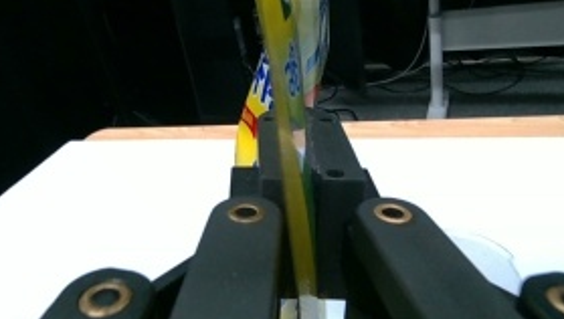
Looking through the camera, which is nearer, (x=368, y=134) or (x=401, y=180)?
(x=401, y=180)

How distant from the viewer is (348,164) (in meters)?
0.086

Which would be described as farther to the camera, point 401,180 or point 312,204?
point 401,180

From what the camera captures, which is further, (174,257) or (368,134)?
(368,134)

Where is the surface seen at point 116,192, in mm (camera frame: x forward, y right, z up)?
(461, -177, -35)

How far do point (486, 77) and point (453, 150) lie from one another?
165.3 cm

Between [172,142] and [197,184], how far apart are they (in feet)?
0.356

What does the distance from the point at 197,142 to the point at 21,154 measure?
1.033 m

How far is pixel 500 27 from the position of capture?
1.519 m

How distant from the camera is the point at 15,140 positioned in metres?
1.265

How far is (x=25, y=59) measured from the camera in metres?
1.270

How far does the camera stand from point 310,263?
0.082 meters

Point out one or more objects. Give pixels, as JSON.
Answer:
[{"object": "pouch", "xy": [288, 37]}]

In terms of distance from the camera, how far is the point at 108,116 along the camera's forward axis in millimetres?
1572

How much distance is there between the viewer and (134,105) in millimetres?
1615

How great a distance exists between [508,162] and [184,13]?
4.010ft

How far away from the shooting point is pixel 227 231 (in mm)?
69

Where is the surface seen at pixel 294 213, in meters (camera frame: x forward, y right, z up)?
(0.079, 0.002, -0.009)
